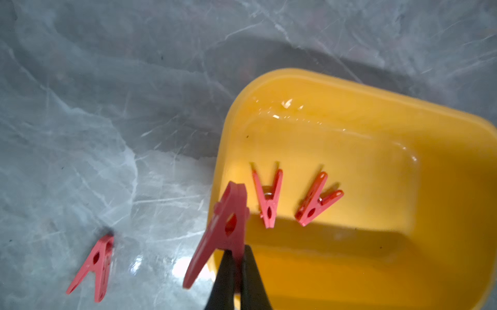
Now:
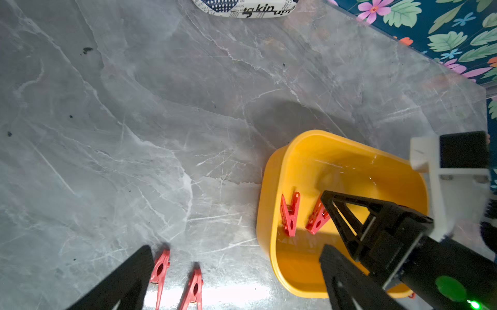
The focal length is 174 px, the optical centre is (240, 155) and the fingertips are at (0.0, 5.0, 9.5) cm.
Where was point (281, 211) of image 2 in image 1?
[256, 195]
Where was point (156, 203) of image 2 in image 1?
[94, 182]
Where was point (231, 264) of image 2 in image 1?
[190, 256]
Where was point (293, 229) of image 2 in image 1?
[271, 219]
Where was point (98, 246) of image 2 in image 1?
[34, 228]
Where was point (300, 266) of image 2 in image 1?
[284, 266]
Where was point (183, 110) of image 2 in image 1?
[120, 66]
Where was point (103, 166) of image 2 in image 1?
[29, 139]
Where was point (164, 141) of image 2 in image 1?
[98, 107]
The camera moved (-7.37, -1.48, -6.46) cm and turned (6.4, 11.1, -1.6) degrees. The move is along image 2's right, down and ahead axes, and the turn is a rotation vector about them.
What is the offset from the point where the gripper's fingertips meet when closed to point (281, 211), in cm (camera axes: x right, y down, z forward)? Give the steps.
Same point in image 1: (256, 195)
Lens distortion: small
With the camera's turn undone = (256, 195) rotated by (-6.4, -11.1, 1.6) degrees = (221, 216)
Shift in x = 221 - 281 = -60 px
Pixels from centre = 221 - 240 = -19 px
Depth = (focal length * move right - pixels from centre * move ahead) / shift = (174 * (-7.37) - (-19) * (-6.46)) / (-60) = (-1282.38 - 122.74) / (-60) = -1405.12 / (-60) = 23.4 cm
Right of the camera: about 5.5 cm
Down from the camera: about 7.1 cm
Offset = (right, down, depth) - fingertips = (5.5, 7.1, 23.4) - (0.0, 5.0, 9.5) = (5.5, 2.1, 13.9) cm
Would closing now pinch that exact spot? no
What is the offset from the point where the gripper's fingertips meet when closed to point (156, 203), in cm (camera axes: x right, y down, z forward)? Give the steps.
Same point in image 1: (94, 182)
Lens distortion: small
With the camera's turn undone = (94, 182) rotated by (-6.4, -11.1, 1.6) degrees = (18, 205)
Shift in x = 18 - 156 = -138 px
Pixels from centre = 18 - 240 = -222 px
Depth = (focal length * move right - pixels from centre * move ahead) / shift = (174 * (-7.37) - (-222) * (-6.46)) / (-138) = (-1282.38 - 1434.12) / (-138) = -2716.5 / (-138) = 19.7 cm
Right of the camera: about -9.4 cm
Down from the camera: about 5.0 cm
Offset = (right, down, depth) - fingertips = (-9.4, 5.0, 19.7) - (0.0, 5.0, 9.5) = (-9.4, 0.0, 10.2) cm
Would closing now pinch that exact spot? no
